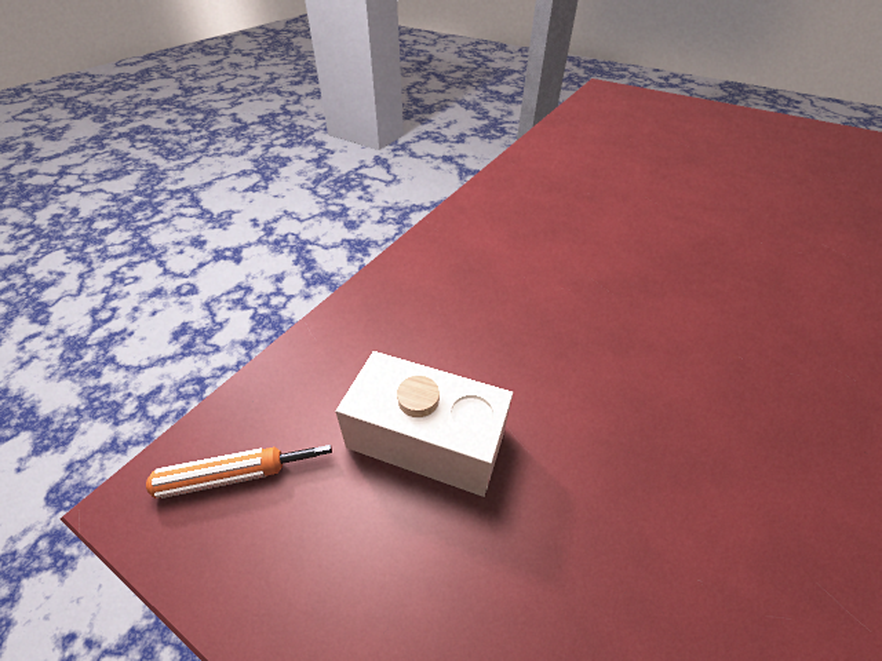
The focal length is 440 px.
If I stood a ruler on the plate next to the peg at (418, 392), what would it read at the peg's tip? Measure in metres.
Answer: about 0.008 m
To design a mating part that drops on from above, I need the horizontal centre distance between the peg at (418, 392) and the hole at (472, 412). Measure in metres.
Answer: about 0.034 m
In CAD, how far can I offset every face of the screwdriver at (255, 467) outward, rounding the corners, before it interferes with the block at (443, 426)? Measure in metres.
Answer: about 0.008 m
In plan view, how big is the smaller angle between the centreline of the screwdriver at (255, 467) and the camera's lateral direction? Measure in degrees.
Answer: about 13°
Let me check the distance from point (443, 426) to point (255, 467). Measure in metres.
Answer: about 0.118 m
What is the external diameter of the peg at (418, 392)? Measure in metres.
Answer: about 0.026 m
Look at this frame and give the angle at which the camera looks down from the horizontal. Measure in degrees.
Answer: about 46°
